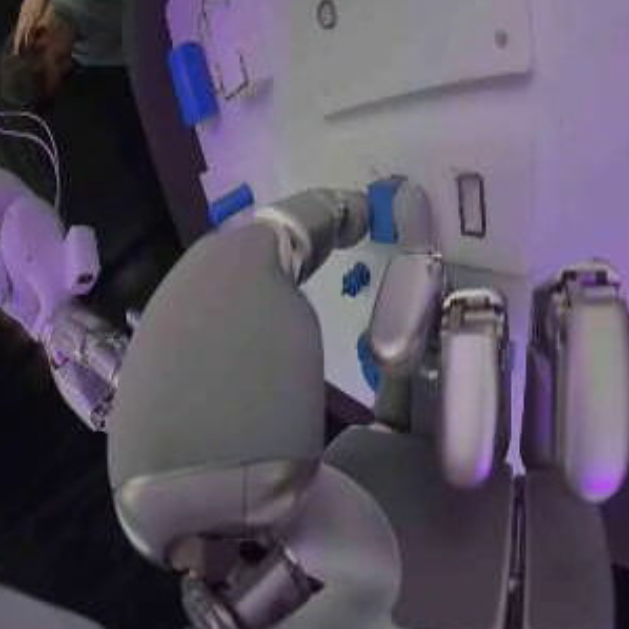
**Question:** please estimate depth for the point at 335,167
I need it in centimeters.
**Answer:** About 16.3 cm

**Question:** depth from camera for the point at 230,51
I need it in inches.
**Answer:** About 6.4 in

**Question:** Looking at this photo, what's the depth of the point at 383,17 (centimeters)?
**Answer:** About 9.2 cm

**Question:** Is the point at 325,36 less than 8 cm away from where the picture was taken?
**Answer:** No

